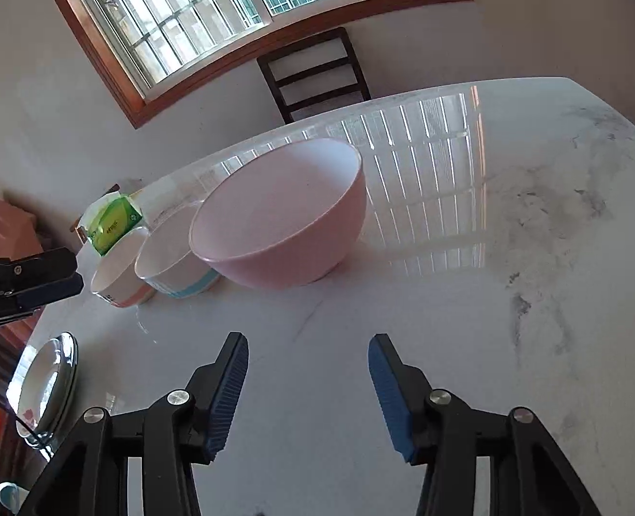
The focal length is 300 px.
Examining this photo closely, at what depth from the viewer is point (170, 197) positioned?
572 mm

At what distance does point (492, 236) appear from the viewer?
0.21 metres

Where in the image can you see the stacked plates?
(49,387)

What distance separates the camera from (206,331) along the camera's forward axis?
0.27m

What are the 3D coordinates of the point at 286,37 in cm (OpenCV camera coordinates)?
(-10.2, -80.2, 86.0)

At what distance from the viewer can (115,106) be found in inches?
41.39

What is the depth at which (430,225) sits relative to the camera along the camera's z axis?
250 mm

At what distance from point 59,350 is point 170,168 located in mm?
1235

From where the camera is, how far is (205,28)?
0.97 meters

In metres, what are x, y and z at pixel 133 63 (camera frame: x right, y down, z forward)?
(-0.902, -0.981, 1.035)

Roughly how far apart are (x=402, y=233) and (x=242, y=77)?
1.06 meters

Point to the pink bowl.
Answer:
(281, 225)

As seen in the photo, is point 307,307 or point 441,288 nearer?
point 441,288

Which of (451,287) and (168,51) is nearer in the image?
(451,287)

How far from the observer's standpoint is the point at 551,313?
15.4 centimetres

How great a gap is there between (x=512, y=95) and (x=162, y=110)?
1.30 meters

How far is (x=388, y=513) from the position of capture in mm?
116

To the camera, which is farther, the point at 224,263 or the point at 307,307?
the point at 307,307

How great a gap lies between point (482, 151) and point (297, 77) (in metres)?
0.90
